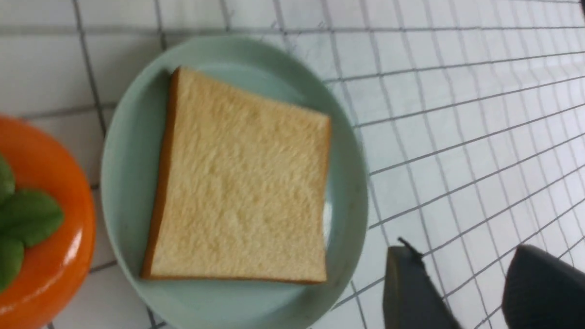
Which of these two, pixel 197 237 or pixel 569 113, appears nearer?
pixel 197 237

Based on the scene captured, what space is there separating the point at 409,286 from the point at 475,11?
0.514 m

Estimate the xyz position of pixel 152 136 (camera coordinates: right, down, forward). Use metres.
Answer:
(-0.076, -0.015, 0.239)

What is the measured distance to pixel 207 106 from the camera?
0.244m

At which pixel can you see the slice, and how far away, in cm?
(242,180), 25.0 cm

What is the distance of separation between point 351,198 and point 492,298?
8.35 inches

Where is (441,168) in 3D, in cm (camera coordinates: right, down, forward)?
(14.4, 0.4, 42.4)

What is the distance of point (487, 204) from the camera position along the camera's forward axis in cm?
46.1

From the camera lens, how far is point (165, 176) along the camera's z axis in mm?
229

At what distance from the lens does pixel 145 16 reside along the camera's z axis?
9.78 inches

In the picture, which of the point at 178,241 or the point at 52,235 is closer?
the point at 52,235

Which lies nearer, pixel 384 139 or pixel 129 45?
pixel 129 45

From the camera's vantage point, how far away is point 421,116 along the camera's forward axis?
1.377 feet

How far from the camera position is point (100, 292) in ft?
0.722

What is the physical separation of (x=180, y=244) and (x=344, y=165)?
0.474 feet

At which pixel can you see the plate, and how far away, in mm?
(126, 146), 228 mm

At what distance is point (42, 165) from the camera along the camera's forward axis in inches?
6.63

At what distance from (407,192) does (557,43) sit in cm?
45.8

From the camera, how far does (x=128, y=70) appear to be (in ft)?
0.787
